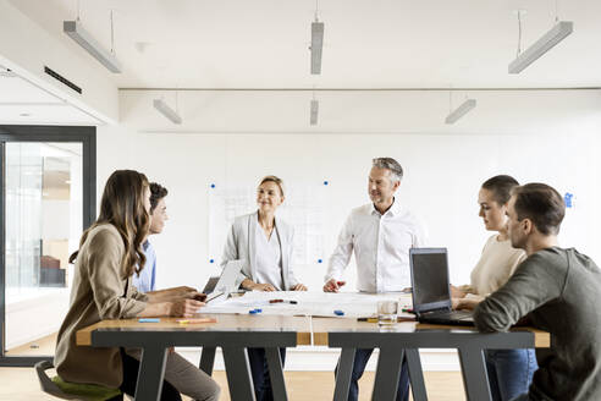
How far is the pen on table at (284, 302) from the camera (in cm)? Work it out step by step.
Endpoints: (268, 301), (297, 302)
Physical size ≈ 13.8 cm
Size in pixels = √((297 - 268)² + (302 - 301)²) = 29 px
Focal length ≈ 580 px
Depth = focal length · physical size / size in pixels = 580 · 13.8 / 29 = 276.0 cm
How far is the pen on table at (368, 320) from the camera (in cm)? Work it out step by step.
Endpoints: (357, 320), (377, 320)
Physical size ≈ 8.0 cm
Size in pixels = 377 - 357 = 20 px
Depth = focal length · physical size / size in pixels = 580 · 8.0 / 20 = 232.0 cm
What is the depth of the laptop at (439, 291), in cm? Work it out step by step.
Endpoints: (441, 247), (441, 324)
Physical size ≈ 30.4 cm
Size in pixels = 324 - 247 = 77 px
Depth = focal length · physical size / size in pixels = 580 · 30.4 / 77 = 229.0 cm
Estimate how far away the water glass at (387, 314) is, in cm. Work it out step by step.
Endpoints: (387, 300), (387, 325)
Physical size ≈ 8.9 cm
Size in pixels = 325 - 300 = 25 px
Depth = focal length · physical size / size in pixels = 580 · 8.9 / 25 = 206.5 cm
